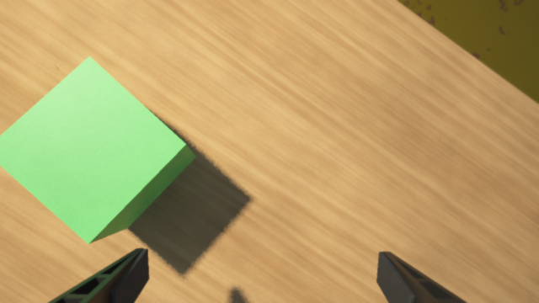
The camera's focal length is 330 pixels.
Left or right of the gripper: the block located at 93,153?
left

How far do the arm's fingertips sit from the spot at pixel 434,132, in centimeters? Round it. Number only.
15

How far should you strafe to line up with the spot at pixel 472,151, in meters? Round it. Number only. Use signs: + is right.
0.13

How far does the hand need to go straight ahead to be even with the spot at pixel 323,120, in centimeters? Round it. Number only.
9

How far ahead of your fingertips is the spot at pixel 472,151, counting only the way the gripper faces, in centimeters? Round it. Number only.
9

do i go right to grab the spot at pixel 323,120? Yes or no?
yes

